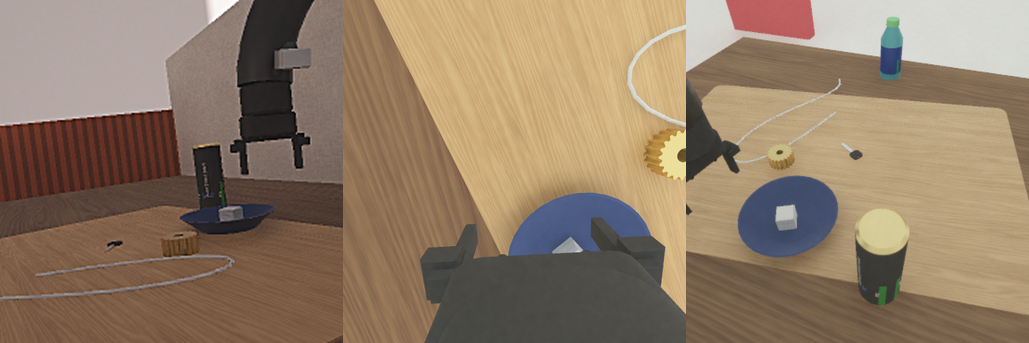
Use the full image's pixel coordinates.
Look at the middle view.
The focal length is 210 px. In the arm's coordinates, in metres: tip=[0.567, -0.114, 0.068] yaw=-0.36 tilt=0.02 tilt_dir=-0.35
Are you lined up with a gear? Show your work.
Gear: at (667, 154)
Spot straight below the gripper: (524, 190)
Gap right in the image ≈ 0.131 m
Gap up in the image ≈ 0.032 m
Image right, in the arm's axes = (cos(yaw), sin(yaw)) = (cos(-0.36), sin(-0.36)) = (0.936, -0.352)
Image up, in the arm's axes = (-sin(yaw), cos(yaw)) = (0.352, 0.936)
Move = gap right × image right + gap up × image up = 0.131 × (0.936, -0.352) + 0.032 × (0.352, 0.936) = (0.134, -0.016) m
Goal = tip + move = (0.567, -0.114) + (0.134, -0.016) = (0.701, -0.130) m
Length of the move = √(0.134² + (-0.016)²) = 0.135 m
Lined up (within 0.02 m)? 0.135 ≥ 0.02, so no
